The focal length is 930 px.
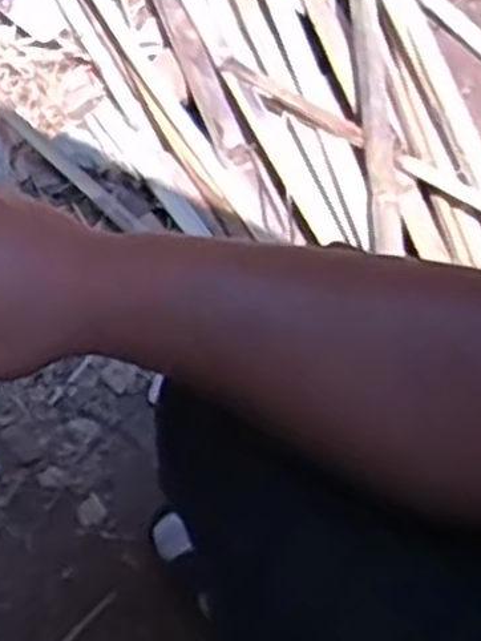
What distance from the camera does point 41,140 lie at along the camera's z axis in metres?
0.942

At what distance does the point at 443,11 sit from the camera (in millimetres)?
1102

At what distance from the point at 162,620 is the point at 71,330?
0.490 m

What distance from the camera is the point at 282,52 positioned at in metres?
1.014

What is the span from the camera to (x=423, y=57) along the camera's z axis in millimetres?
1066

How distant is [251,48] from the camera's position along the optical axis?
1018 millimetres

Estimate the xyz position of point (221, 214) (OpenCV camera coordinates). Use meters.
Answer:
(-0.019, -0.107, 0.942)

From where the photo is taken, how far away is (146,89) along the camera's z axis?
98.0 cm

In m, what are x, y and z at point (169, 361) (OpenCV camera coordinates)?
(-0.033, 0.017, 0.427)

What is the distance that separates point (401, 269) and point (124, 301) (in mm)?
127

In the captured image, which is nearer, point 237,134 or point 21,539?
point 21,539

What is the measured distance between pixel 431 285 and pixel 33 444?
1.775ft

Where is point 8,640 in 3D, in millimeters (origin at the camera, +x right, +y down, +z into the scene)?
(-197, 264, 819)

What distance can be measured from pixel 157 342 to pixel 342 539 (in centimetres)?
12.3

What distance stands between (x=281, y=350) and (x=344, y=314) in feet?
0.107

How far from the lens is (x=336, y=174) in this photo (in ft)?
3.188

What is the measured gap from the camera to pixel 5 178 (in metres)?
0.971

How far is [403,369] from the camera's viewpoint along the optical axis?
1.402ft

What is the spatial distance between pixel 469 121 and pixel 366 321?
2.217 ft
